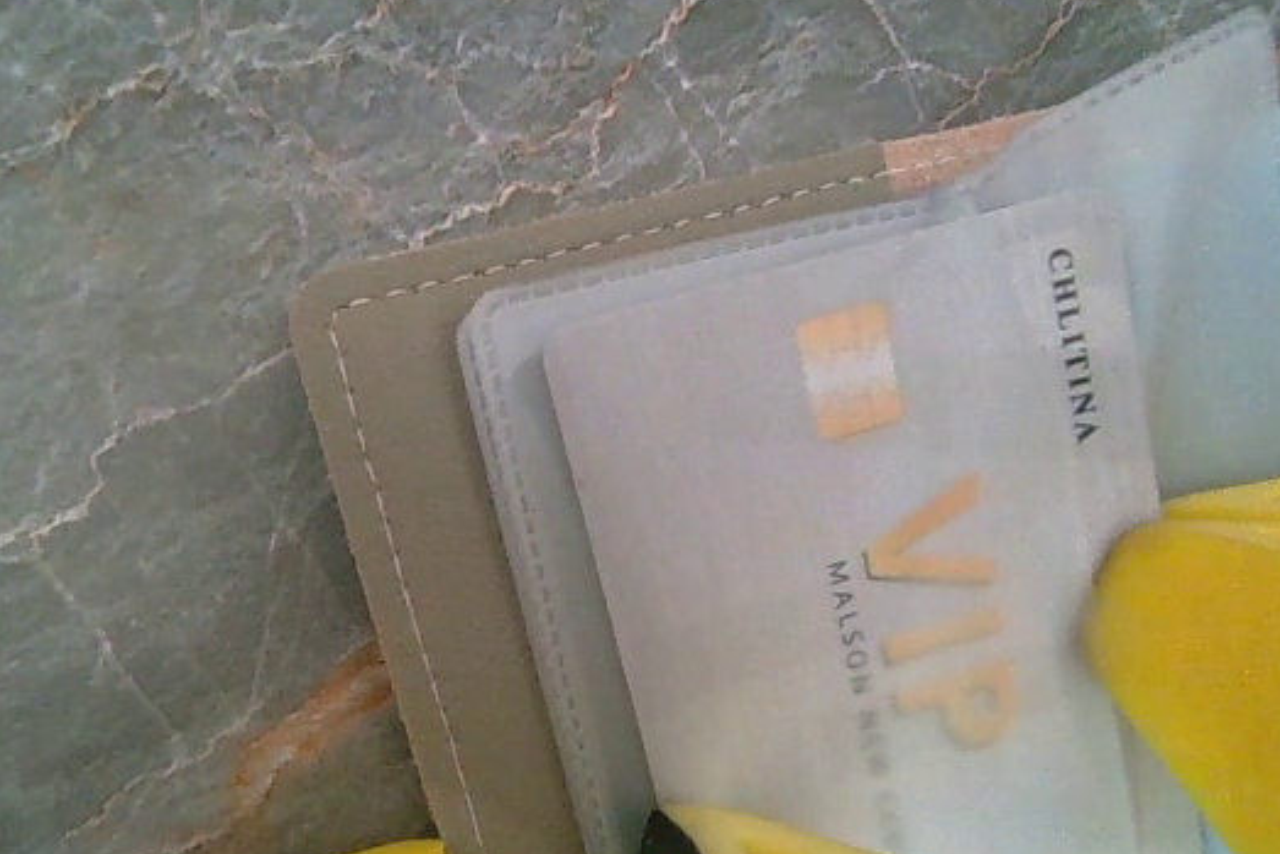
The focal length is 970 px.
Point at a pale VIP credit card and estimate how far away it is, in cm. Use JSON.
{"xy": [860, 468], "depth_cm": 8.9}
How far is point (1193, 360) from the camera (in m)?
0.10
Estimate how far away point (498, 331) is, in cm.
8.7
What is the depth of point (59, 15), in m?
0.08
